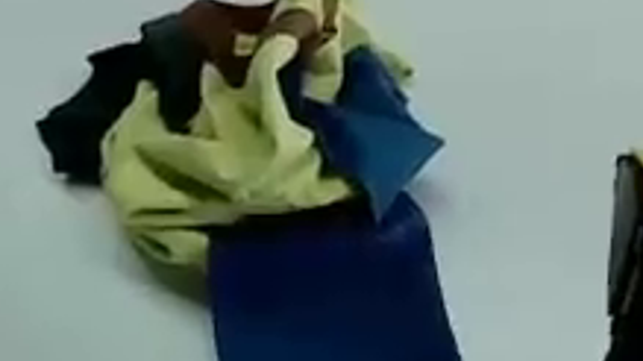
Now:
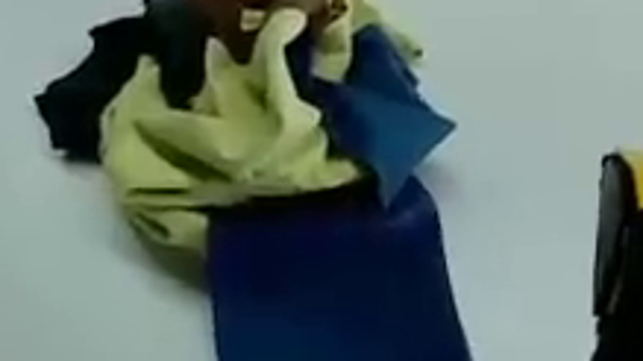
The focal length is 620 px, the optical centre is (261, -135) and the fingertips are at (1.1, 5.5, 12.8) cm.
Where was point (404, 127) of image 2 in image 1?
[395, 145]
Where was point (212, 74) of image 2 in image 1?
[208, 98]
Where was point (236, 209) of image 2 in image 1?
[234, 228]
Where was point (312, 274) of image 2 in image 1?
[308, 288]
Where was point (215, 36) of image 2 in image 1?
[210, 61]
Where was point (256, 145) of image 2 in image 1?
[252, 166]
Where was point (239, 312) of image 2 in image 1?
[237, 327]
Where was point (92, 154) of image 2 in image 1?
[93, 177]
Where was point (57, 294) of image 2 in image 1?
[61, 312]
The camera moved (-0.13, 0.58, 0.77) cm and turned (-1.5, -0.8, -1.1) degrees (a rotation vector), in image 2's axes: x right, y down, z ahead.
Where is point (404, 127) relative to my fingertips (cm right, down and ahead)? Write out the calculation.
Match in image 1: (395, 145)
Lens distortion: too large to triangulate
Depth by eye ≈ 22.7 cm
Right of the camera ≈ 5.7 cm
Down from the camera ≈ 10.5 cm
Offset = (right, down, depth) - fingertips = (5.7, 10.5, 22.7) - (1.1, 5.5, 12.8) = (4.6, 5.0, 9.9) cm
Would closing now pinch that exact spot? no
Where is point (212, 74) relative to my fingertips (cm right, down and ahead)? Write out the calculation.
Match in image 1: (208, 98)
Lens distortion: small
Corrected for the turn = (208, 98) rotated by (1.5, 0.8, 1.1) degrees = (213, 78)
Parallax in y = 78 - 74 = 4 px, too small to triangulate
Depth by eye ≈ 24.7 cm
Right of the camera ≈ -2.0 cm
Down from the camera ≈ 8.7 cm
Offset = (right, down, depth) - fingertips = (-2.0, 8.7, 24.7) - (1.1, 5.5, 12.8) = (-3.1, 3.2, 11.9) cm
Would closing now pinch that exact spot? no
